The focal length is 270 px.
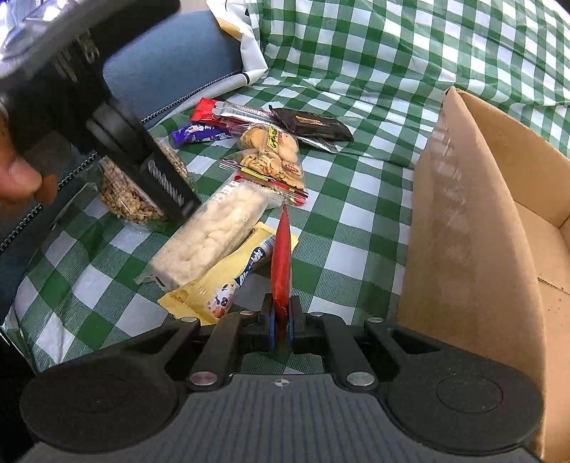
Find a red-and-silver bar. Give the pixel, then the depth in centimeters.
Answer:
(228, 114), 27.8 centimeters

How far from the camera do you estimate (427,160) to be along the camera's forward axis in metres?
0.255

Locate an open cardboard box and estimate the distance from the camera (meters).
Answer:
[474, 228], 0.111 meters

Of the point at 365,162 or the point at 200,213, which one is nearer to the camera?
the point at 200,213

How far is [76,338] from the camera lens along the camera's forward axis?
0.147 m

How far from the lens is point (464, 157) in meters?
0.144

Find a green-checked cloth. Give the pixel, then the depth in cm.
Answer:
(357,213), 26.3 cm

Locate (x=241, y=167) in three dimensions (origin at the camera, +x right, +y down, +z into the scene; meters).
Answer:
(-0.040, -0.069, 0.250)

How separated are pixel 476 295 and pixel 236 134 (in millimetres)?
320

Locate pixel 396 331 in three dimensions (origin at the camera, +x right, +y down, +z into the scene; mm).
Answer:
(38, 31, 80)

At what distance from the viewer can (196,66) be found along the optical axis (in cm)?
33.7

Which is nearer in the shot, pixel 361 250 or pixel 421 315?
pixel 421 315

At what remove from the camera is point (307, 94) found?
1.384 feet

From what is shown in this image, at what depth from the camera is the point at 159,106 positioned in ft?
1.021

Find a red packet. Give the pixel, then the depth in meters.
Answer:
(281, 263), 0.133 meters

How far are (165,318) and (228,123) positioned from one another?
0.223 metres

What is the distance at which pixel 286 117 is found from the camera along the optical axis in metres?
0.293

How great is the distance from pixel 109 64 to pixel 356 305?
353 mm

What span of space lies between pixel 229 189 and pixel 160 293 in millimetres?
104

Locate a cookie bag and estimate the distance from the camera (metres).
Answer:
[270,156], 0.253 metres

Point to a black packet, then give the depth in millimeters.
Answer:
(314, 124), 301 millimeters

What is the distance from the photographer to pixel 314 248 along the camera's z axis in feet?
0.749

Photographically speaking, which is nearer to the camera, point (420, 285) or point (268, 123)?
point (420, 285)
